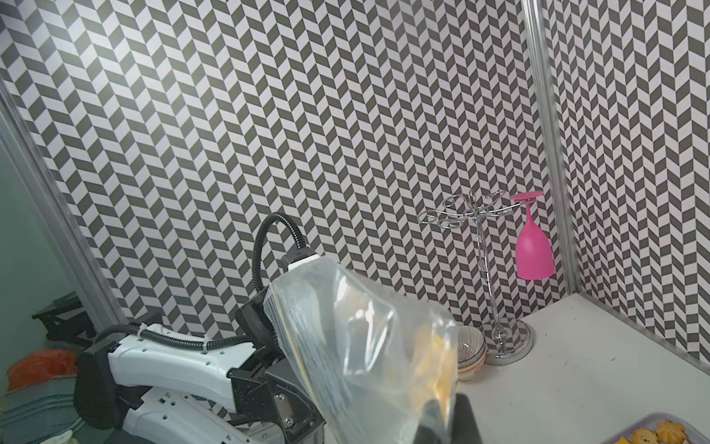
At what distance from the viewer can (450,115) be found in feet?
2.469

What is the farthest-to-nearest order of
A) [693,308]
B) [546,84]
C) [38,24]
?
1. [546,84]
2. [38,24]
3. [693,308]

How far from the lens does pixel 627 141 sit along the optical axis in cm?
58.5

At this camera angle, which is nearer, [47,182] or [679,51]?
[679,51]

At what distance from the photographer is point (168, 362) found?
0.492 m

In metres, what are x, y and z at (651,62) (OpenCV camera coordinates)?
(0.475, -0.238, 0.491)

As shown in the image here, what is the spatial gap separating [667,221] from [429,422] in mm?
713

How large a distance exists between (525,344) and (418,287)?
0.264 m

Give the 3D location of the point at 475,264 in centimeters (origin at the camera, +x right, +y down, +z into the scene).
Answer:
(29.7, 9.7, 84.0)

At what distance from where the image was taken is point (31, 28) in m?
0.637

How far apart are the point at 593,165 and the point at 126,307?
3.181 ft

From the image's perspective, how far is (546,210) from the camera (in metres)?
0.830

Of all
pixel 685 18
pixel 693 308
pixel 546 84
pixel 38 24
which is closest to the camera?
pixel 685 18

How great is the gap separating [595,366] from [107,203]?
94.7 centimetres

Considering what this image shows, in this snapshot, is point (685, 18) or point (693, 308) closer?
point (685, 18)

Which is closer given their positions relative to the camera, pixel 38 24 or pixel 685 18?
pixel 685 18

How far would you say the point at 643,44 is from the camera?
49.3 centimetres

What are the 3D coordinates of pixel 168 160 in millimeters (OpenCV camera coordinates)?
(-331, -107, 706)

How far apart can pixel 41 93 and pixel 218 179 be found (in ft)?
0.938

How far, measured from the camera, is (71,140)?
0.680 meters

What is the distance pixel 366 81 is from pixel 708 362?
79.4cm

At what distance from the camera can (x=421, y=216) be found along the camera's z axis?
2.610 feet

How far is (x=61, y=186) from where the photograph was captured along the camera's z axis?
696 mm
